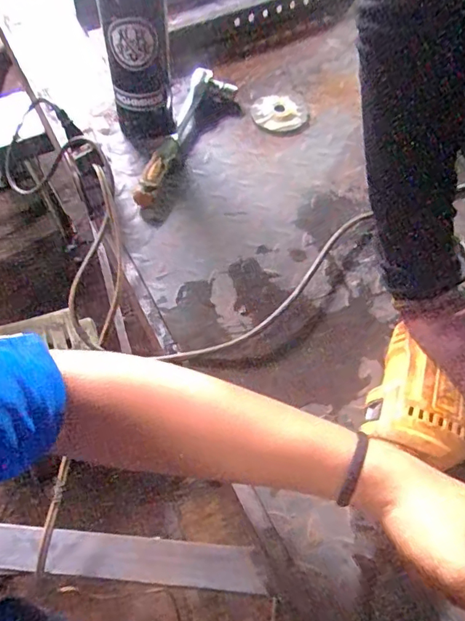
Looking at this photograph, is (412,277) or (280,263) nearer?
(412,277)

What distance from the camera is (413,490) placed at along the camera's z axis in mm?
325

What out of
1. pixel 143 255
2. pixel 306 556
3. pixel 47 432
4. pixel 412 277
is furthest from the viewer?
pixel 143 255

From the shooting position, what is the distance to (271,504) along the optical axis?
0.439 metres

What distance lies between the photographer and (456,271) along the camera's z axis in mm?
473

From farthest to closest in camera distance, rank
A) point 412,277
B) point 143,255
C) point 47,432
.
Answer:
point 143,255, point 412,277, point 47,432

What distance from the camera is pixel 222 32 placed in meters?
0.796

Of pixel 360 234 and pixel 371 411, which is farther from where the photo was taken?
pixel 360 234

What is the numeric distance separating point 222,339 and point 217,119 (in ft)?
1.165

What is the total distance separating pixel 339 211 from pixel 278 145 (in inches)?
5.52

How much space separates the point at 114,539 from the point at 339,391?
269mm

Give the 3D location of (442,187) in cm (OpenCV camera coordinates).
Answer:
(19.0, -11.2, 45.7)

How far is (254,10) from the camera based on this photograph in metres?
0.811

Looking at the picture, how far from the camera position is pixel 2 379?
0.308 m

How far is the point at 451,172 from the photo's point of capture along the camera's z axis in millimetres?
452

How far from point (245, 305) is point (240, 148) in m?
0.250

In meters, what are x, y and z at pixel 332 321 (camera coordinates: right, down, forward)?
(0.107, 0.011, 0.541)

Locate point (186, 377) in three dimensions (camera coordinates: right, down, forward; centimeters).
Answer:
(-3.4, 4.9, 36.6)

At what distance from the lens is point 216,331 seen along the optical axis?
1.708 feet

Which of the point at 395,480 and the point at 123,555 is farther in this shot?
the point at 123,555

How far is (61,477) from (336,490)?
268 mm

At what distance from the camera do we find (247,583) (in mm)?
484

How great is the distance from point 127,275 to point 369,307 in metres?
0.271
